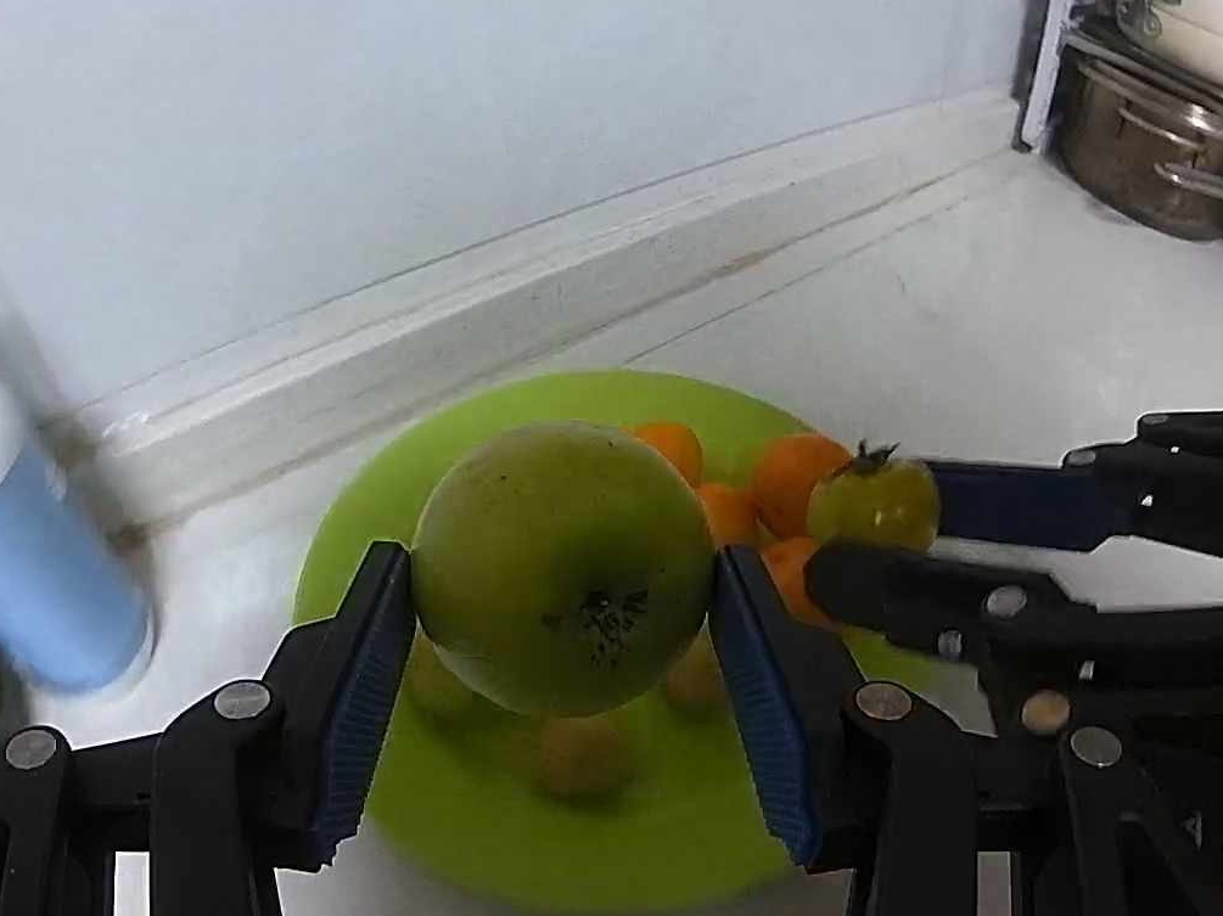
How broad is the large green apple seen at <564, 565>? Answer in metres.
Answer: I'd estimate 0.046 m.
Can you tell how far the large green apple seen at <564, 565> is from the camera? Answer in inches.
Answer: It's roughly 4.0 in from the lens.
